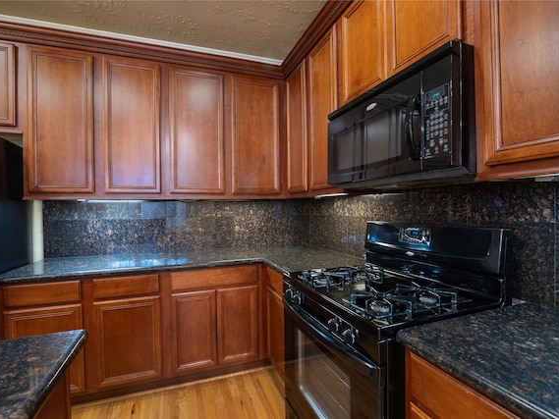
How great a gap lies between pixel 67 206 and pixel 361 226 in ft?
7.26

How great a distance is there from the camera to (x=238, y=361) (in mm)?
2118

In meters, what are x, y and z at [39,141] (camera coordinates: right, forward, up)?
(-1.61, 1.89, 0.46)

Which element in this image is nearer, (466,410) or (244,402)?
(466,410)

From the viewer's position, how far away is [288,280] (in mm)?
1602

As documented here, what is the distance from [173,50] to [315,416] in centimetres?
248

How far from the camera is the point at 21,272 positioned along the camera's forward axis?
5.62ft

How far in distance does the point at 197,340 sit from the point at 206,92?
1877 mm

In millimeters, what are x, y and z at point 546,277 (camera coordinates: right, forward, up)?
(952, 1063, -242)

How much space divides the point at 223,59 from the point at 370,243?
1.80m

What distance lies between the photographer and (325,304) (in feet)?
3.96

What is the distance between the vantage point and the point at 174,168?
7.24ft

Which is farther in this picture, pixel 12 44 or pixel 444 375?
pixel 12 44

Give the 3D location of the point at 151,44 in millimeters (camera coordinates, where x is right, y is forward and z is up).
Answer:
(-943, 2101, 1217)

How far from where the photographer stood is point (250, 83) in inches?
94.7

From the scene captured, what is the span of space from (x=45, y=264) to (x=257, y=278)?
1473 mm

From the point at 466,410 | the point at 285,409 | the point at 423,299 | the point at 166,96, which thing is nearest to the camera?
the point at 466,410

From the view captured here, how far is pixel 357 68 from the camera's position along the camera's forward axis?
1529 mm

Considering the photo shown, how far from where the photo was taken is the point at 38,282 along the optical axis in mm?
1660

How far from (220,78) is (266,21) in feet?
1.84

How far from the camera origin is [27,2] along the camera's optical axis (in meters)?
1.75

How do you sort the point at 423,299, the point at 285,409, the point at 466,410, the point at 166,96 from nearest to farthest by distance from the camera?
the point at 466,410 → the point at 423,299 → the point at 285,409 → the point at 166,96

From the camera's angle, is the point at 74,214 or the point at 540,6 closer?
the point at 540,6
